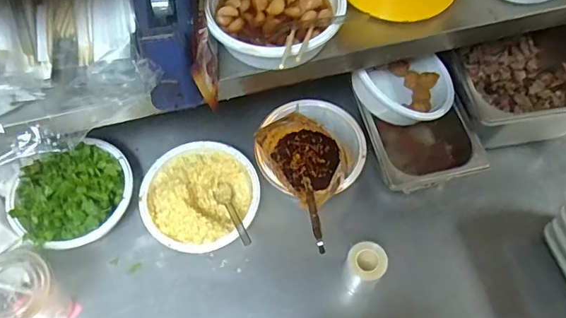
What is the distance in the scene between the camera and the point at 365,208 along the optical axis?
76.2 centimetres

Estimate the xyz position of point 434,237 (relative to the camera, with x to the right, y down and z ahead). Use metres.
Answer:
(0.232, 0.120, 0.707)

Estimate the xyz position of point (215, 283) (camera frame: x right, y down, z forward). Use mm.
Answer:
(-97, 181, 689)

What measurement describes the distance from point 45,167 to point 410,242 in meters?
0.560

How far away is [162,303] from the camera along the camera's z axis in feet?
2.227

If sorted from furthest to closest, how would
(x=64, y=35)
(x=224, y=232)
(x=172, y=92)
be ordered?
(x=224, y=232)
(x=64, y=35)
(x=172, y=92)

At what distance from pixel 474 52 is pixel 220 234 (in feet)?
1.906

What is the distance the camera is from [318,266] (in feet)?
2.284

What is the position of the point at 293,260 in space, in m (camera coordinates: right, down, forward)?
(0.017, 0.152, 0.704)

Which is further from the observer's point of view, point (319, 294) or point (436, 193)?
point (436, 193)

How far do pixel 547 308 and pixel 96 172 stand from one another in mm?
736

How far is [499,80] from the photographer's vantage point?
849 mm

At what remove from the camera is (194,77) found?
501 millimetres

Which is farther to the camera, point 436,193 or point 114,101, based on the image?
point 436,193

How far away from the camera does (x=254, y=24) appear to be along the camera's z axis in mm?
576

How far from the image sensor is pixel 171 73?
50.1 centimetres

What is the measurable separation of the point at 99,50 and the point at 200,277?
1.128 ft

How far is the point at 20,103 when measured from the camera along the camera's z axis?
54.0cm

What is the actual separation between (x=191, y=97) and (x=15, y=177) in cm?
36.4

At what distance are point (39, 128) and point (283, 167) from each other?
339 mm

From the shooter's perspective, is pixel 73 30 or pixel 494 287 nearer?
pixel 73 30

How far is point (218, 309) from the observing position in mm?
672

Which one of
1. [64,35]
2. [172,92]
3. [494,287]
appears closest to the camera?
[172,92]
